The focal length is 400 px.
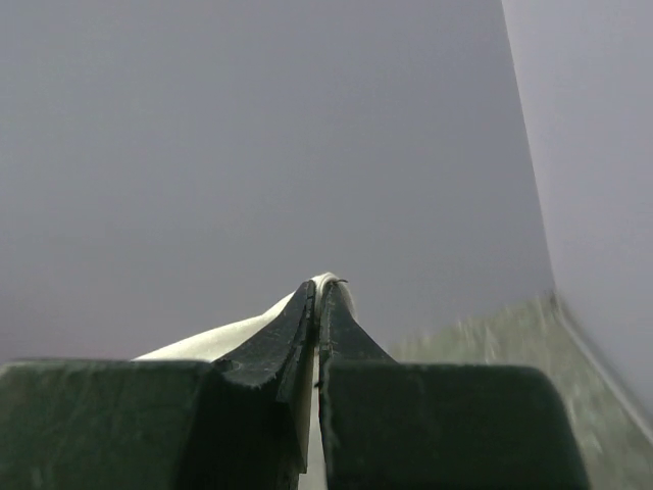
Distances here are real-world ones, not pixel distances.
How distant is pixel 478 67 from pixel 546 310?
1.513ft

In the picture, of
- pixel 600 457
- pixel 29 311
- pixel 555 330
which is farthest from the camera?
pixel 29 311

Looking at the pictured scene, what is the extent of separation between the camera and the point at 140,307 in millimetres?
807

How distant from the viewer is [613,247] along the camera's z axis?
503 millimetres

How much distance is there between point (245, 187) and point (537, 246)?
54.8 cm

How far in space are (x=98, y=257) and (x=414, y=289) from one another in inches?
23.91

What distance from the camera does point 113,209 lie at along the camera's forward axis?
0.70 metres

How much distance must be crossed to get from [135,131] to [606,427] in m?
0.83

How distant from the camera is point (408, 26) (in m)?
0.57

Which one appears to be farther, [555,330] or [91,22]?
[555,330]

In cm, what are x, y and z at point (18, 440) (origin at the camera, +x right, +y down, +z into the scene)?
(-2.4, 1.5, 3.0)

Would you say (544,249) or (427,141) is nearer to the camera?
(427,141)

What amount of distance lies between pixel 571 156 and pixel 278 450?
22.93 inches

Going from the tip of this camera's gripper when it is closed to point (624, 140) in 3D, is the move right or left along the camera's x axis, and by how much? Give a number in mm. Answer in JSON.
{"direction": "right", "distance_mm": 301}

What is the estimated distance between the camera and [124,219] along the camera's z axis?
710 millimetres

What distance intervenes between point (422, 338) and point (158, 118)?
0.64m

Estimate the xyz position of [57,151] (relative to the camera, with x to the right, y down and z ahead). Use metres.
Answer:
(-0.451, -0.150, 0.646)

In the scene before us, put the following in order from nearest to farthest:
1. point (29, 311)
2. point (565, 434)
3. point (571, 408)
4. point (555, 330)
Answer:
point (565, 434) → point (571, 408) → point (555, 330) → point (29, 311)

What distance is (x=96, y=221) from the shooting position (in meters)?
0.71

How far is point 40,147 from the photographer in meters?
0.64

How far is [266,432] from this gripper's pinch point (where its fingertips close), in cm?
9.4

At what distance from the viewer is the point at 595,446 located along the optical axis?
1.786ft

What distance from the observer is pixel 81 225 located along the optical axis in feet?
2.34

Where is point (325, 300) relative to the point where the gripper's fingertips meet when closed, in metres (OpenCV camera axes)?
(0.003, -0.001, -0.027)

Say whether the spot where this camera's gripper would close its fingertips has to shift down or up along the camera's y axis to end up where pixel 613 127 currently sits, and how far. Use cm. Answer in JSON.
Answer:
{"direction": "up", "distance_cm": 14.0}

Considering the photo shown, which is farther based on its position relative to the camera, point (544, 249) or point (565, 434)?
point (544, 249)

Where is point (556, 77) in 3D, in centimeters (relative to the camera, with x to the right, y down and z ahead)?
(27.4, -20.6, 49.0)
